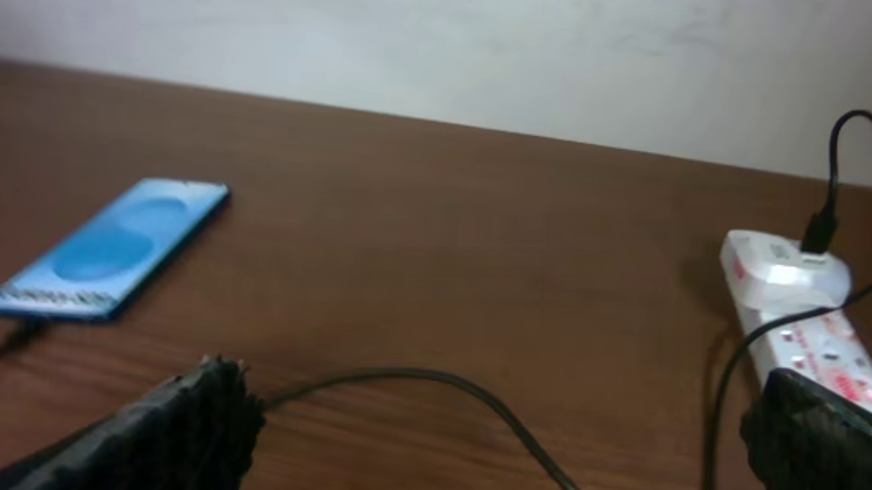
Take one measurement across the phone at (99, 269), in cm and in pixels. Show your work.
Real size ≈ 15.5 cm
Endpoints: (37, 317), (214, 183)
Apparent size = √((214 - 37)² + (317 - 183)²) = 222 px
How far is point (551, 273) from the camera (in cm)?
40.4
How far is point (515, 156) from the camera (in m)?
0.58
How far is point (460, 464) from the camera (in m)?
0.26
